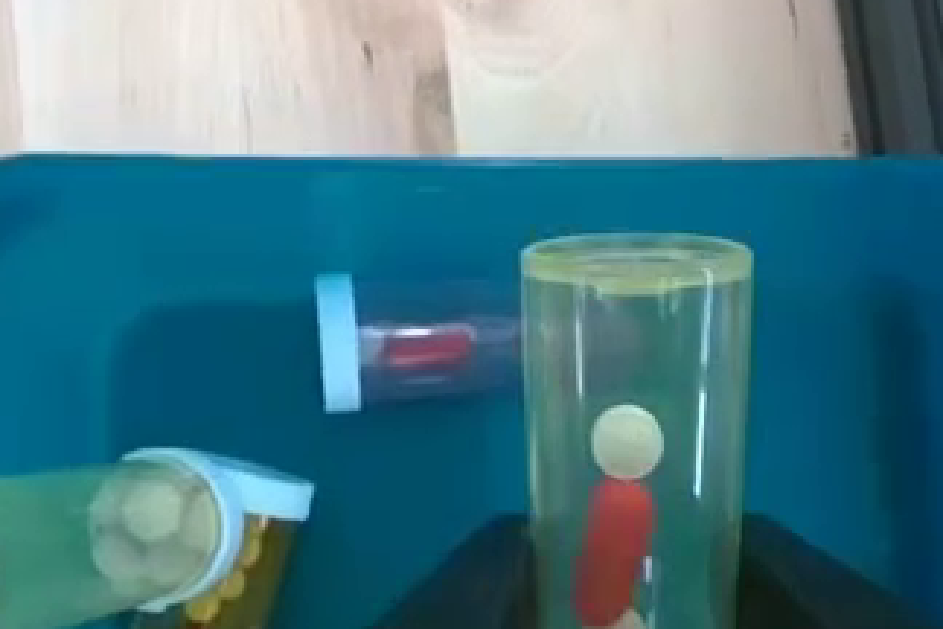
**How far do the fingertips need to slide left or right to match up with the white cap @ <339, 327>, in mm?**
left: 47 millimetres

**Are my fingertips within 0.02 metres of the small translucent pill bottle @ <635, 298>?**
no

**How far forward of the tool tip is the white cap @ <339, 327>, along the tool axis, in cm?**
7.0 centimetres

